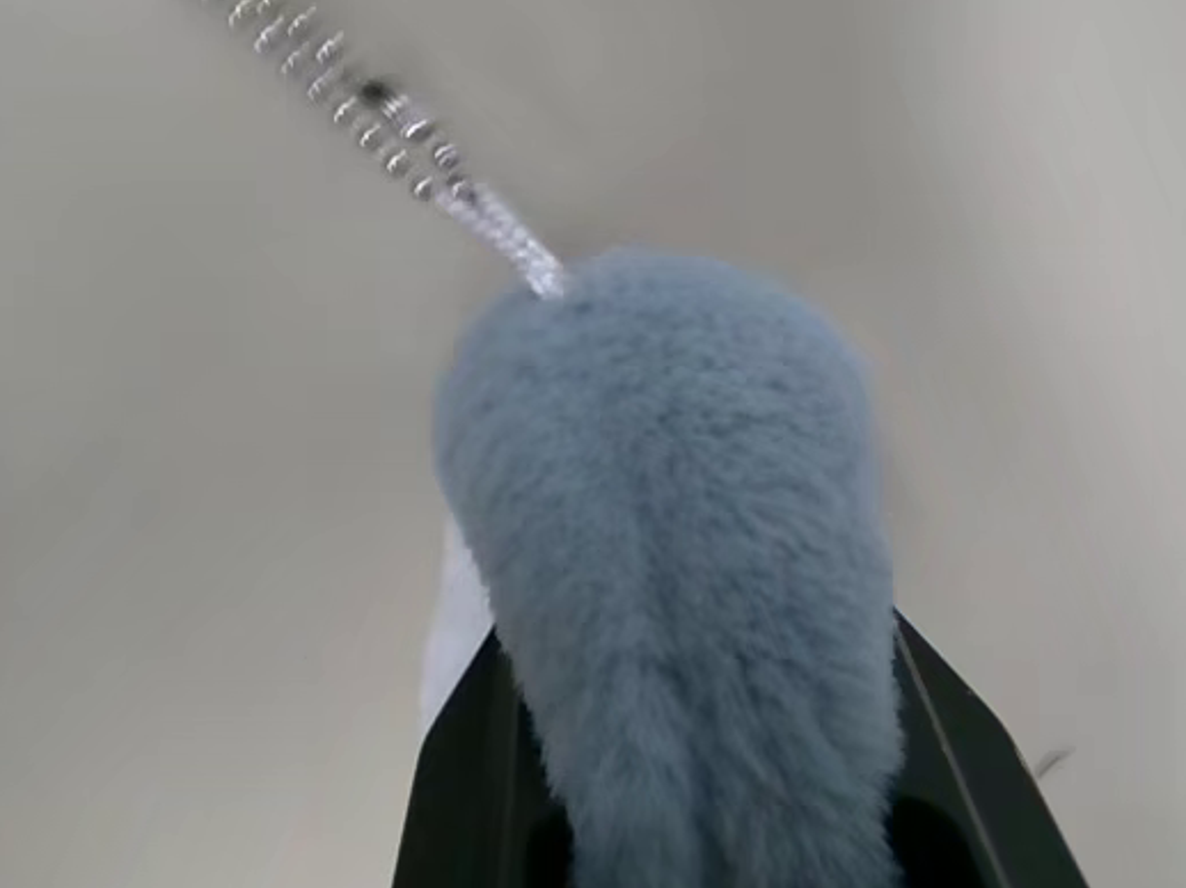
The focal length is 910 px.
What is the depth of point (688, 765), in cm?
6.2
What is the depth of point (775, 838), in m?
0.060
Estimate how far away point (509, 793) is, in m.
0.060
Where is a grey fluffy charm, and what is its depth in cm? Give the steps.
Pixel: (669, 616)
Edges: (511, 659), (892, 609)
Span in pixels = √((892 − 511)² + (659 − 609)²) = 384 px
True span ≈ 2.9 cm
Depth = focal length × true span ÷ span in pixels = 910 × 2.9 ÷ 384 = 6.9 cm
